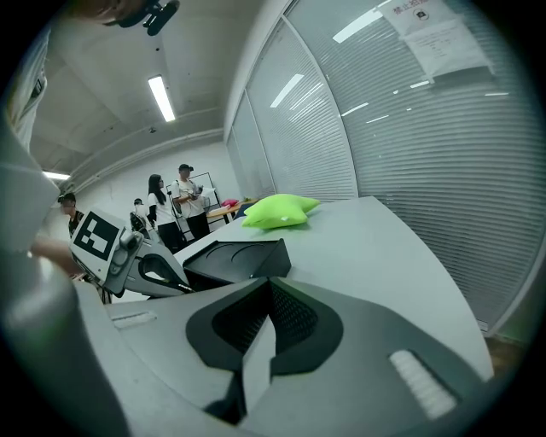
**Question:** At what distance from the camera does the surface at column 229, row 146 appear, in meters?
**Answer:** I'd say 3.001 m.

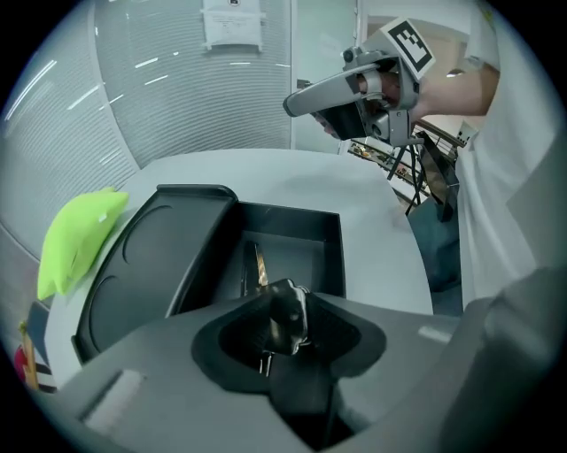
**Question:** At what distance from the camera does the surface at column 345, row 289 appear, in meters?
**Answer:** I'd say 0.092 m.

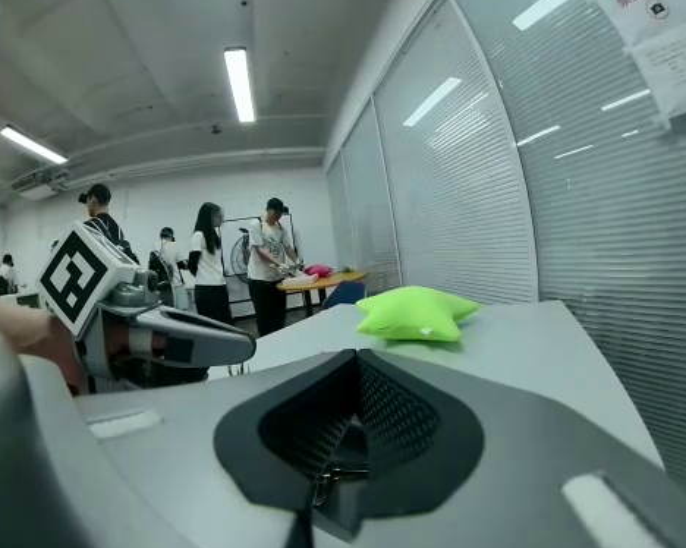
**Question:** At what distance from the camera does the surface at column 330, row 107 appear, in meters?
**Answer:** I'd say 2.631 m.

